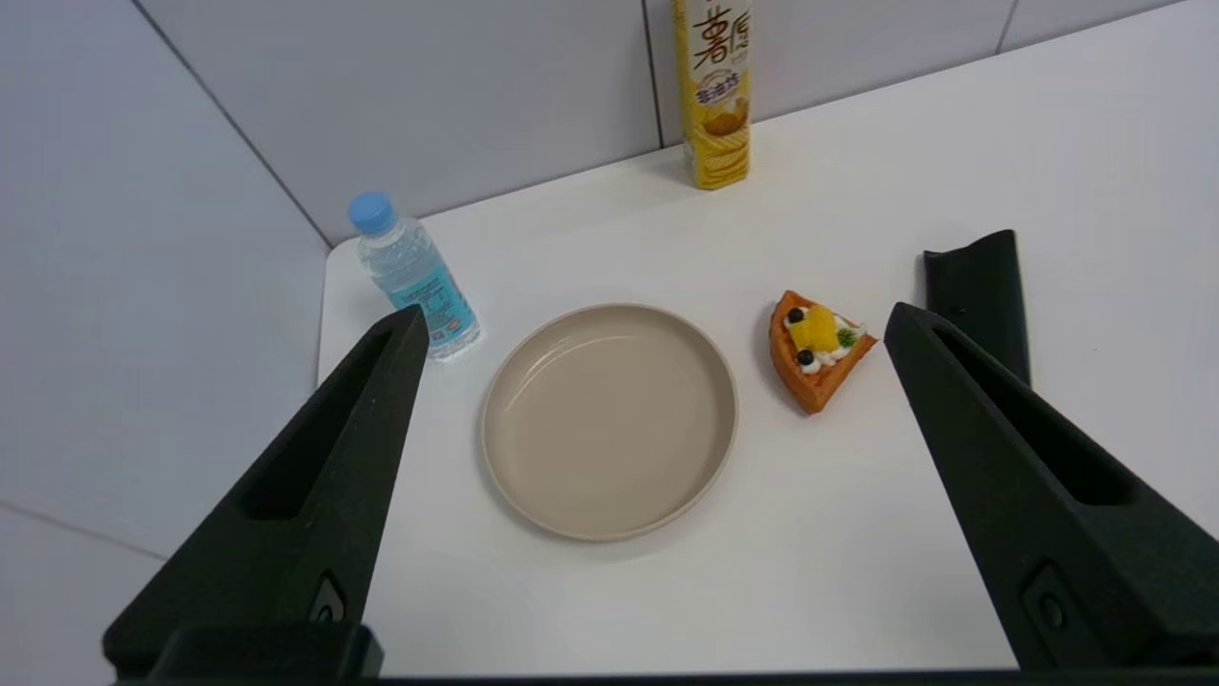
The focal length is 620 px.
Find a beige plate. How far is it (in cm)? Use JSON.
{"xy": [609, 418], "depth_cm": 52.9}
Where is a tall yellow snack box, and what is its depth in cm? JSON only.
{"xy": [716, 90], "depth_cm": 55.9}
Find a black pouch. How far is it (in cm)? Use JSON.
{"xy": [980, 298], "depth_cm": 50.1}
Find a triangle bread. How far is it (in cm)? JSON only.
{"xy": [819, 349], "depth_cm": 48.4}
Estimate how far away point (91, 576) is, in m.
0.346
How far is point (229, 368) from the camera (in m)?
0.496
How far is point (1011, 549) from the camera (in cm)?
8.3
